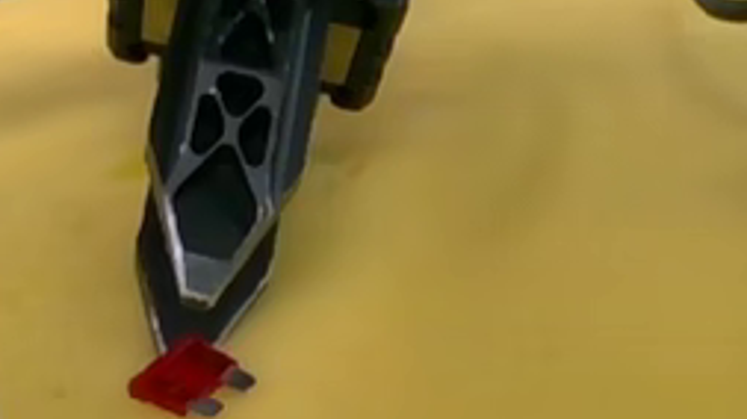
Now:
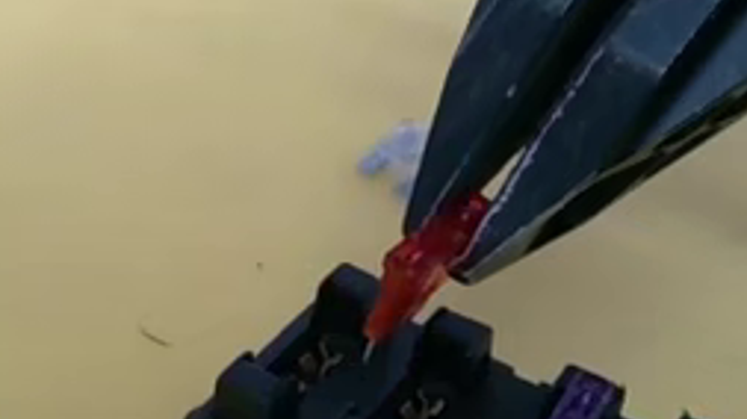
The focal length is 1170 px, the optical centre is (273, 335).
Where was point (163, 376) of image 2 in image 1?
out of view
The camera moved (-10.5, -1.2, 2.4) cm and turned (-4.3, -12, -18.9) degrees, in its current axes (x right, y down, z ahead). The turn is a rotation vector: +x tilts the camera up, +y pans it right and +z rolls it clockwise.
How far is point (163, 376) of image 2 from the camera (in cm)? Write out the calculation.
Same point in image 1: out of view, so can't triangulate
Depth by eye ≈ 18.4 cm
